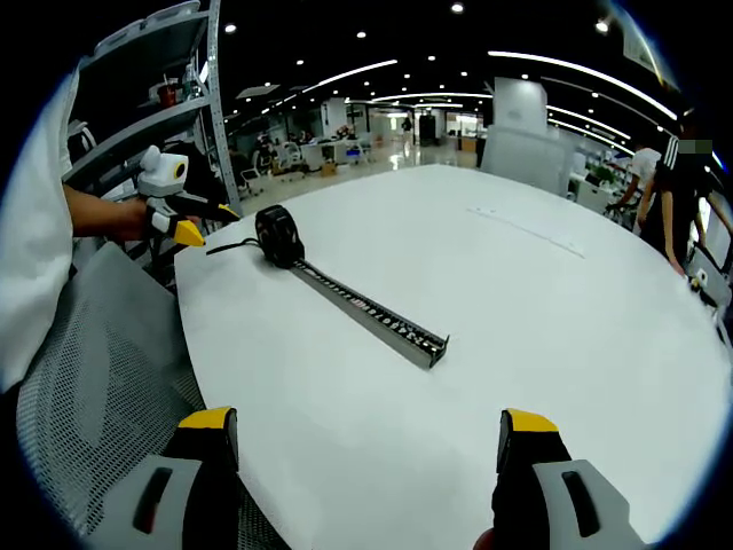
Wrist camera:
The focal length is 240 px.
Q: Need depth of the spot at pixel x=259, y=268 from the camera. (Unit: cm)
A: 36.2cm.
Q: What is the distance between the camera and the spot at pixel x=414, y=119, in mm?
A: 4925mm.
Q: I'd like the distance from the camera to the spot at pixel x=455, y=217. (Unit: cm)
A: 41.9cm.
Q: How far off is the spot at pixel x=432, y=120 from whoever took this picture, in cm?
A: 474.2cm.
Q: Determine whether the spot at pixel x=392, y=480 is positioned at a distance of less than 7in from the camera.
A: Yes.
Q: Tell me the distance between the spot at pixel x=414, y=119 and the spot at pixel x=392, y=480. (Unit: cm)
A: 658.9cm.
